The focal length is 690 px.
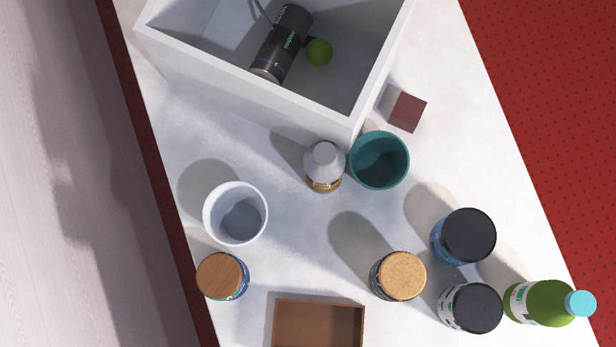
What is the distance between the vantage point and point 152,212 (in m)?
1.730

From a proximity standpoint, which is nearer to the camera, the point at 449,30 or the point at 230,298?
the point at 230,298

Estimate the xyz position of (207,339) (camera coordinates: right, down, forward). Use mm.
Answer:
(-255, 422, 1767)

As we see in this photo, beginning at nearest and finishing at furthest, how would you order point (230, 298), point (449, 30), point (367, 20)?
point (230, 298) → point (367, 20) → point (449, 30)

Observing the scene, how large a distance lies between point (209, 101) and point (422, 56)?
0.336 meters

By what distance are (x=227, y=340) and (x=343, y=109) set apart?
0.384 metres

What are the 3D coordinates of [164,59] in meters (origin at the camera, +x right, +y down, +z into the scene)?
(-0.193, -0.153, 0.933)

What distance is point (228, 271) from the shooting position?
917 millimetres

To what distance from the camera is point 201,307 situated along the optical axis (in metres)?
1.782

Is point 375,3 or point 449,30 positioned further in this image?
point 449,30

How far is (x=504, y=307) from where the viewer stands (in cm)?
99.9

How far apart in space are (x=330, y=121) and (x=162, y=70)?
0.298 metres

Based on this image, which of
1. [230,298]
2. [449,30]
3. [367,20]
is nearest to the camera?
[230,298]

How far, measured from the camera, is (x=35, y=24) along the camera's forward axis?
1239 mm

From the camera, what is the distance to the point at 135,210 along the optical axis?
1.545 metres

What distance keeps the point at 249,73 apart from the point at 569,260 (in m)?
1.255

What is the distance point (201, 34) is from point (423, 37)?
345 millimetres

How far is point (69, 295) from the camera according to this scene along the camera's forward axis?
946 millimetres

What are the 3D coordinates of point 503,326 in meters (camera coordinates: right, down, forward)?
(0.283, 0.221, 1.002)

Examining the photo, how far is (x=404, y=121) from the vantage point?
101.5cm

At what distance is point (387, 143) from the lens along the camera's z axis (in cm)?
100.3

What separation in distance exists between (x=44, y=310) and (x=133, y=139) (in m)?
1.012

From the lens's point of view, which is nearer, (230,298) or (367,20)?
(230,298)
